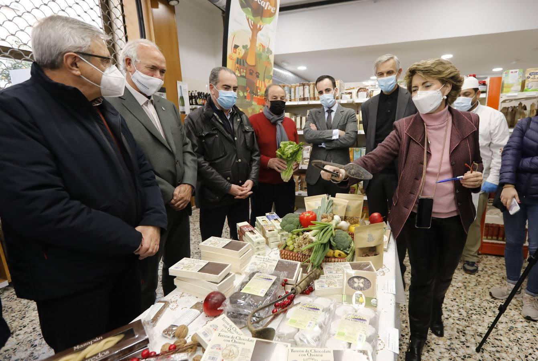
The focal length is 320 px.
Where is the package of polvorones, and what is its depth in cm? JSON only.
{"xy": [254, 296], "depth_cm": 120.4}
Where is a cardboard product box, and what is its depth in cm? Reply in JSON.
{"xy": [198, 289], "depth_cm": 131.2}
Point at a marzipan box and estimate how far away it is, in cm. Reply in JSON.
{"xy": [200, 269], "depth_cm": 131.9}
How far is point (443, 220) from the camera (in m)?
1.67
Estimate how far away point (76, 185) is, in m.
1.22
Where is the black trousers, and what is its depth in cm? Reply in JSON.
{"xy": [431, 266], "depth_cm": 176.0}
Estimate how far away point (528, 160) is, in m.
2.11
